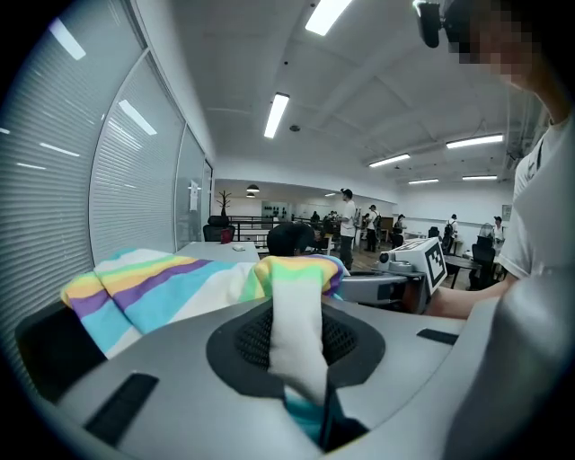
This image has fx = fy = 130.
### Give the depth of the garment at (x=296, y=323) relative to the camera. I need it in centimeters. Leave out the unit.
7.7

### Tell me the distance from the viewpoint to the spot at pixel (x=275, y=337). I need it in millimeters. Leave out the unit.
77

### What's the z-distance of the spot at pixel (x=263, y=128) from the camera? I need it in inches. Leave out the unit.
116.3

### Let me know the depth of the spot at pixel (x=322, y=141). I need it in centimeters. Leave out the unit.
368.8

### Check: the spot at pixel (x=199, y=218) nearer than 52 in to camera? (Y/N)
N.

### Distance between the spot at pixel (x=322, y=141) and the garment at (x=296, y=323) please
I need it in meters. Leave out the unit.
4.653

